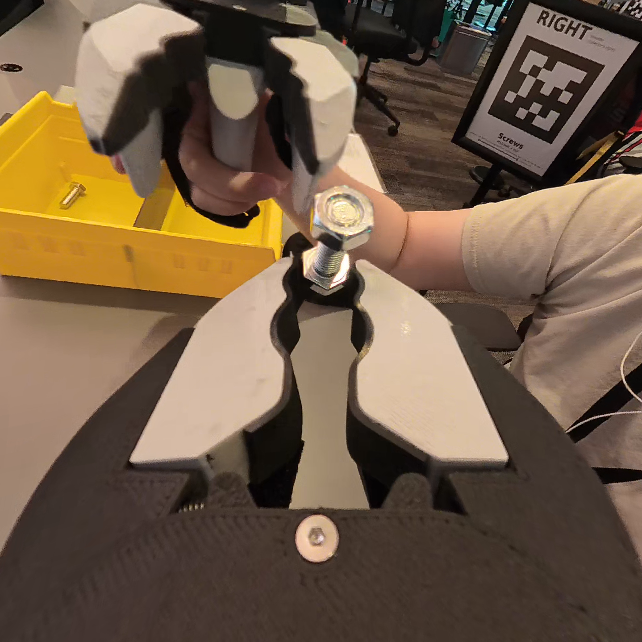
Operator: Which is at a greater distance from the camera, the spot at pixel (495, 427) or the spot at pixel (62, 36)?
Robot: spot at pixel (62, 36)
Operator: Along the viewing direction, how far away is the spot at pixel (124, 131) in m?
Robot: 0.093
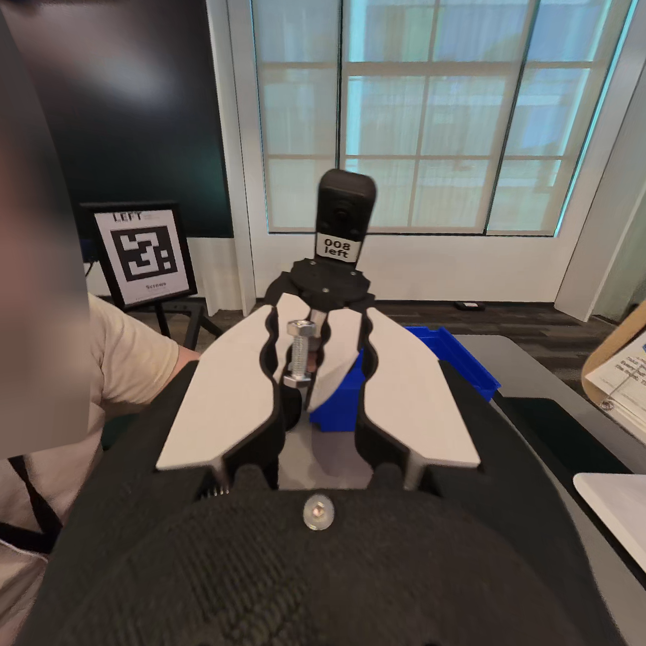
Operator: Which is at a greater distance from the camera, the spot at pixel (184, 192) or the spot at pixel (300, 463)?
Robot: spot at pixel (184, 192)
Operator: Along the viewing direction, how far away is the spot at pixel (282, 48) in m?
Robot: 2.281
